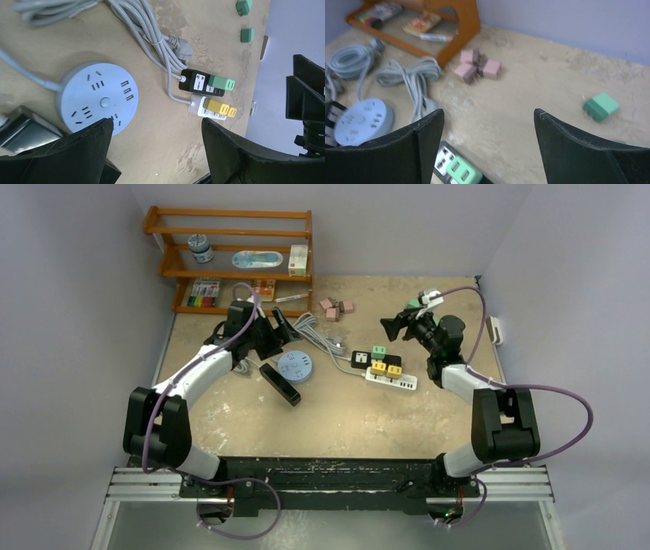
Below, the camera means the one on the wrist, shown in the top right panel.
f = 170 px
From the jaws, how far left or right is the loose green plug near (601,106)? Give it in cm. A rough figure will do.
right 20
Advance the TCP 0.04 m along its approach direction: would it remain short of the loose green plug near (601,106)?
Yep
